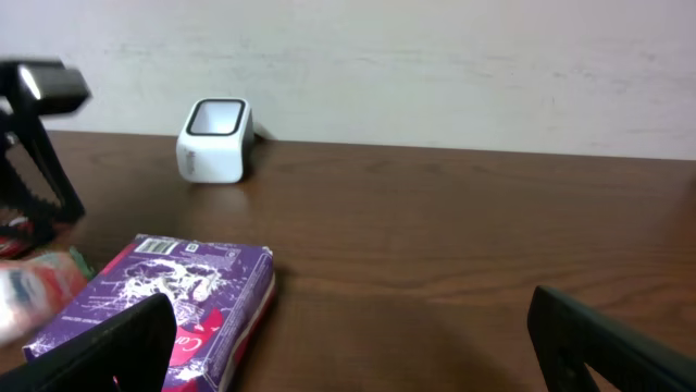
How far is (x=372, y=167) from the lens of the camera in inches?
21.02

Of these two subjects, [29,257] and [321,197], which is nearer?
[29,257]

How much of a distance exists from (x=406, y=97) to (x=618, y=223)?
13.05 inches

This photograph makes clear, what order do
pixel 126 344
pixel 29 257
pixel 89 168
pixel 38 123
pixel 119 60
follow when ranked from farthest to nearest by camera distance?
pixel 119 60
pixel 89 168
pixel 29 257
pixel 38 123
pixel 126 344

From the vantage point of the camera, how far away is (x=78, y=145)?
0.597 meters

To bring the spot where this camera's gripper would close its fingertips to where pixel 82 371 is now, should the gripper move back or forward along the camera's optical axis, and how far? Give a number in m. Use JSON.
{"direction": "back", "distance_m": 0.032}

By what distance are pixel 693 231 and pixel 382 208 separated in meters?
0.357

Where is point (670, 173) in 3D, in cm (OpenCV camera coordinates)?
(49.0, -3.1, 52.6)

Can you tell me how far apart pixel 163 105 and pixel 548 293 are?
659 millimetres

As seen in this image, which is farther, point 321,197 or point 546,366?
point 321,197

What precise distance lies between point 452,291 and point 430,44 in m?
0.372

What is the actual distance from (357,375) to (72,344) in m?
0.218

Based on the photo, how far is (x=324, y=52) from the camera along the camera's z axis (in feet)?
1.776

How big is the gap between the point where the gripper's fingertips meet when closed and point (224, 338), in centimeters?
15.2

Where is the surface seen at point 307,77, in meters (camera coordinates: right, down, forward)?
(-0.060, -0.186, 0.563)

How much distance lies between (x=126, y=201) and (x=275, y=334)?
0.297 meters

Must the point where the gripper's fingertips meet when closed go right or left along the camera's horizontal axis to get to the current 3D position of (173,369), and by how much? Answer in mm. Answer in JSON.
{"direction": "left", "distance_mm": 96}

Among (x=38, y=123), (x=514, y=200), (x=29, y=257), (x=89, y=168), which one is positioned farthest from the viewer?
(x=89, y=168)

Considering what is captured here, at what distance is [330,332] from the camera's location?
0.283 metres

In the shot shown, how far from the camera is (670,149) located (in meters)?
0.575

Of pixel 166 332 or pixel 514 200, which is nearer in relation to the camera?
pixel 166 332

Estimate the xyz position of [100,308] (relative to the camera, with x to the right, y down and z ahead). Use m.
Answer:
(-0.160, 0.075, 0.229)

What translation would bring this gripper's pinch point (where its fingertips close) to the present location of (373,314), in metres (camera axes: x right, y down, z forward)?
(0.025, 0.066, 0.204)

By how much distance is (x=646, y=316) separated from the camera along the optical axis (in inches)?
11.71

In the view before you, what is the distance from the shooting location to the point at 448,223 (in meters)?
0.410

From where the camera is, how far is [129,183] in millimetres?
485

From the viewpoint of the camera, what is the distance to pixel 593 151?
0.585 metres
